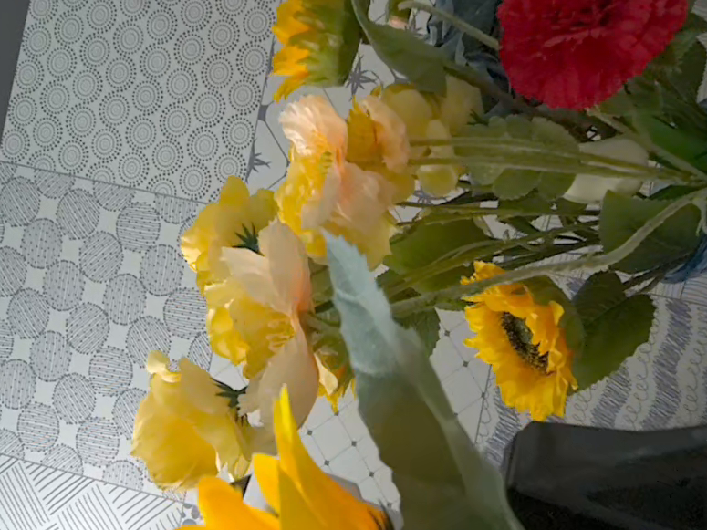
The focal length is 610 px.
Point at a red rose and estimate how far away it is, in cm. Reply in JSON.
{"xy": [593, 10], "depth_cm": 22.9}
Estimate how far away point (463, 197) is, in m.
0.339
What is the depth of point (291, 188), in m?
0.299
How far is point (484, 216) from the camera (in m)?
0.342
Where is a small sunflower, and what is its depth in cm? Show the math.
Pixel: (319, 36)
Endpoints: (281, 4), (351, 7)
Size in pixels = √((351 − 281)² + (7 − 4)²) = 70 px
True size ≈ 3.6 cm
Depth = focal length × true size / size in pixels = 610 × 3.6 / 70 = 31.4 cm
